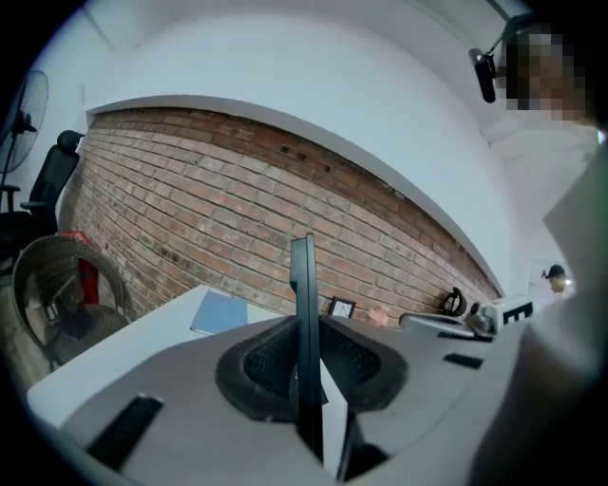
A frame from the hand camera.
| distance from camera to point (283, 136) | 0.517 meters |
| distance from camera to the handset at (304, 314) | 0.101 meters |
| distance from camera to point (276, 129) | 0.510 meters |
